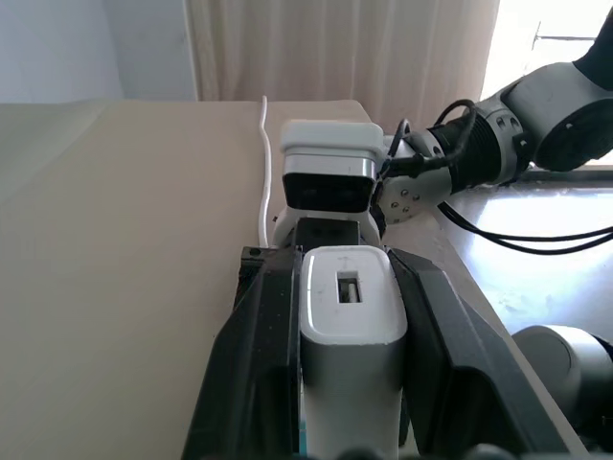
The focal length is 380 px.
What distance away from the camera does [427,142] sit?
28.1cm

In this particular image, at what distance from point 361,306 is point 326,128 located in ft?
0.36

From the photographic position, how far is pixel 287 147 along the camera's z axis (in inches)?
6.70

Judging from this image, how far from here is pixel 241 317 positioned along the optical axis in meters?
0.07

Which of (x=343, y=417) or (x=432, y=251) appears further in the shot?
(x=432, y=251)

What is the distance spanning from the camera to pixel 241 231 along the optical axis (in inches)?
12.84

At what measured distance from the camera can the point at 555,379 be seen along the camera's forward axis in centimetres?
32.7

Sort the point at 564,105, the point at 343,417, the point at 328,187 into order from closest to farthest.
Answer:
the point at 343,417 → the point at 328,187 → the point at 564,105

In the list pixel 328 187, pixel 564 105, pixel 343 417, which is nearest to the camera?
pixel 343 417

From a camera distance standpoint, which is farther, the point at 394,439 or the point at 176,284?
the point at 176,284

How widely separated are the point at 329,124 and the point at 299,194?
1.54 inches

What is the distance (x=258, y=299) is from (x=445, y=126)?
26.9 cm

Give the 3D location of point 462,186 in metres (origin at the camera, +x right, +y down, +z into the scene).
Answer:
(0.121, -0.035, 0.294)

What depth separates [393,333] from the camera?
7.2 centimetres

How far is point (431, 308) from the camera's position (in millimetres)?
69

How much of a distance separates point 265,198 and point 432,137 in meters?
0.16

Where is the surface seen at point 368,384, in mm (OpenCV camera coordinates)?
(12, 30, 75)

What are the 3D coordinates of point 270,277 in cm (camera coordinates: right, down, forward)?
(-0.8, 1.0, 8.1)

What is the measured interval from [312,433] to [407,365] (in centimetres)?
2.8

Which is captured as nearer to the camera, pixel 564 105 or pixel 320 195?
pixel 320 195

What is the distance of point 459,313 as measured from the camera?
0.223 ft

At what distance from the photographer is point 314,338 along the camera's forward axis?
0.233 ft

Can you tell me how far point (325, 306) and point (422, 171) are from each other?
0.21 meters
